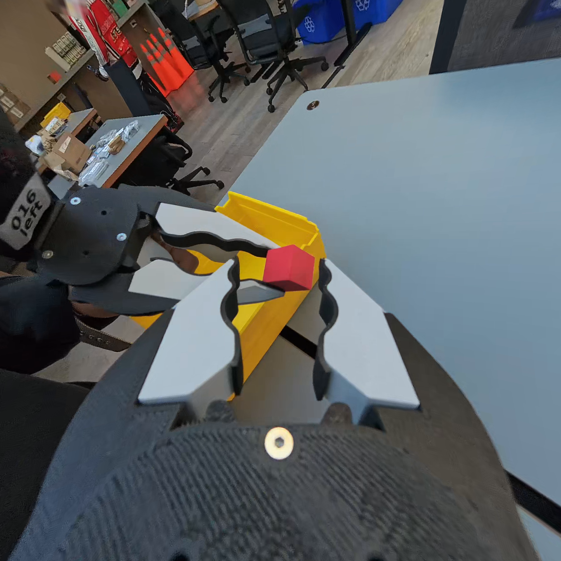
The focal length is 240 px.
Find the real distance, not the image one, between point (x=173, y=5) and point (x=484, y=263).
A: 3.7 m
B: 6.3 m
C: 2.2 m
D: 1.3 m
A

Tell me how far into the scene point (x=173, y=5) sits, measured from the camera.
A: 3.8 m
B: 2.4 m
B

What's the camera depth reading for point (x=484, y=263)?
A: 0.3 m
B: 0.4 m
A

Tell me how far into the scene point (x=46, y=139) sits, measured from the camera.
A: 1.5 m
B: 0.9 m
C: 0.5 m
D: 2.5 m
A

